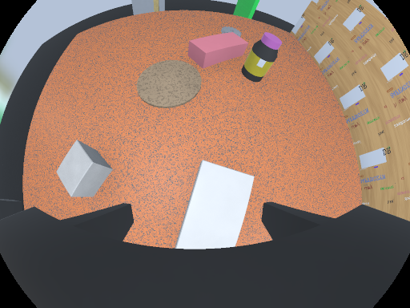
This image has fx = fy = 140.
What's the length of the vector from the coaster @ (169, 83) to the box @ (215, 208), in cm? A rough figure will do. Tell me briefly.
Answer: roughly 18 centimetres
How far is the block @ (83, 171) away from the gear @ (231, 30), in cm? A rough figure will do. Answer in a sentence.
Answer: I'd say 40 centimetres.
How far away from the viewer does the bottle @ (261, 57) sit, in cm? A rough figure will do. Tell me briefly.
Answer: Depth: 17 centimetres.
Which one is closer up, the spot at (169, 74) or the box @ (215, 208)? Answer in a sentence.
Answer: The box @ (215, 208) is the nearer one.
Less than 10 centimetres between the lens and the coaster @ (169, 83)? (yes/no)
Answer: no
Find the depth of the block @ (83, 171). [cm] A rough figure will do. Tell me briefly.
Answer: Somewhere near 10 centimetres.
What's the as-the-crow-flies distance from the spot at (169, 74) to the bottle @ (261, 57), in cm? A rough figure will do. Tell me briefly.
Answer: Roughly 14 centimetres in a straight line.
